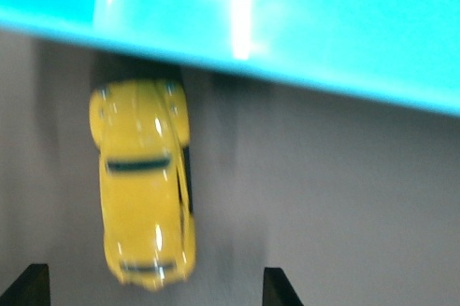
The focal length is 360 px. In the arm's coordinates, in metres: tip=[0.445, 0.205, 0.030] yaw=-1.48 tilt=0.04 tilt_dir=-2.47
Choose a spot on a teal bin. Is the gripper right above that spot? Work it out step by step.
Teal bin: pixel (360, 10)
Going straight down, the gripper lands at: (157, 277)
Gap right in the image: about 0.106 m
Gap up in the image: about 0.128 m
Image right, in the arm's axes = (cos(yaw), sin(yaw)) = (cos(-1.48), sin(-1.48)) = (0.091, -0.996)
Image up, in the arm's axes = (-sin(yaw), cos(yaw)) = (0.996, 0.091)
Move = gap right * image right + gap up * image up = 0.106 * (0.091, -0.996) + 0.128 * (0.996, 0.091) = (0.137, -0.094) m
Target = tip + move = (0.445, 0.205) + (0.137, -0.094) = (0.582, 0.111) m
Distance to move = sqrt(0.137^2 + (-0.094)^2) = 0.166 m
Lined up (within 0.02 m)? 0.166 >= 0.02, so no
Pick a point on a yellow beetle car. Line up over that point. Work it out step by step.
Yellow beetle car: pixel (137, 116)
Going straight down, the gripper lands at: (157, 277)
Gap right in the image: about -0.006 m
Gap up in the image: about 0.077 m
Image right, in the arm's axes = (cos(yaw), sin(yaw)) = (cos(-1.48), sin(-1.48)) = (0.091, -0.996)
Image up, in the arm's axes = (-sin(yaw), cos(yaw)) = (0.996, 0.091)
Move = gap right * image right + gap up * image up = -0.006 * (0.091, -0.996) + 0.077 * (0.996, 0.091) = (0.076, 0.013) m
Target = tip + move = (0.445, 0.205) + (0.076, 0.013) = (0.521, 0.218) m
Distance to move = sqrt(0.076^2 + 0.013^2) = 0.077 m
Already lined up (within 0.02 m)? 0.077 >= 0.02, so no
